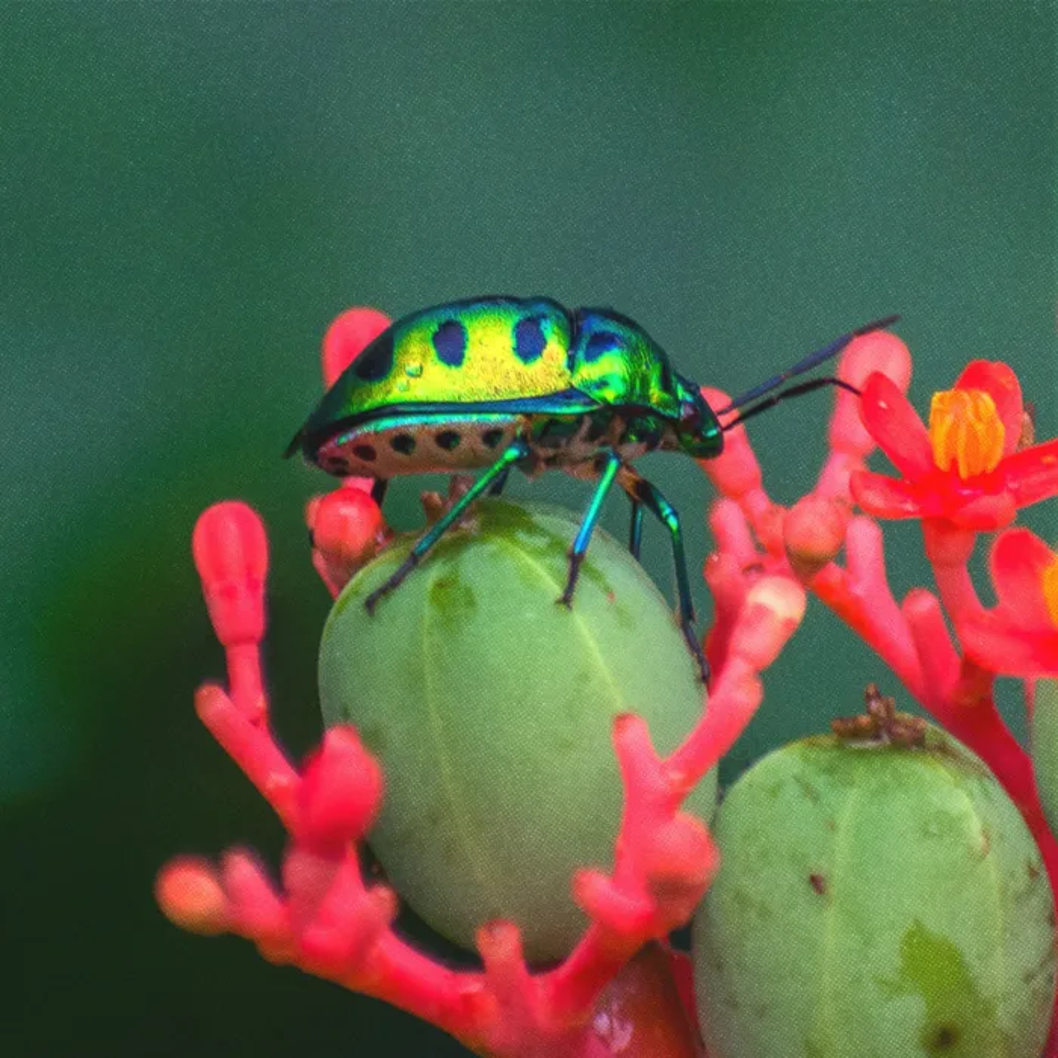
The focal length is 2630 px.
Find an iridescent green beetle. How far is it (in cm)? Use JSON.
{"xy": [528, 410], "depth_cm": 8.5}
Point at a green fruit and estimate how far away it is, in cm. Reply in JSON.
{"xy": [505, 714], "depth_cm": 7.7}
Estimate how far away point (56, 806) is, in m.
0.105
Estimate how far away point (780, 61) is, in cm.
11.8
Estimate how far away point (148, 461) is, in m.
0.107
